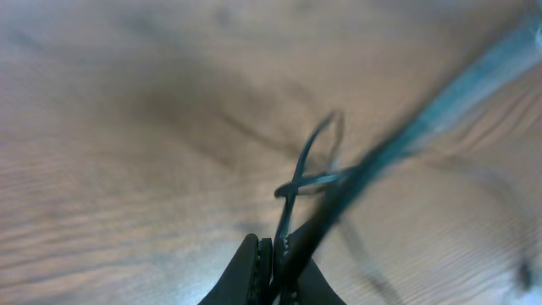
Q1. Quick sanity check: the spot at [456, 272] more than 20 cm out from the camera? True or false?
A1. True.

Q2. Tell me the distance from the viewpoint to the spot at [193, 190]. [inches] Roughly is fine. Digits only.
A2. 11

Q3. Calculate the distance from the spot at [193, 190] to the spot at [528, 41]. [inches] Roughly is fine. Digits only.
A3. 24

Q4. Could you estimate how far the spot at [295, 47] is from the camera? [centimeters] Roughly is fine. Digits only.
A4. 34

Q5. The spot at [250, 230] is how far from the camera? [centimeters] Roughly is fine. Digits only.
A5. 28

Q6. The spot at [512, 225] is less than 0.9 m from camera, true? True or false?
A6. True.

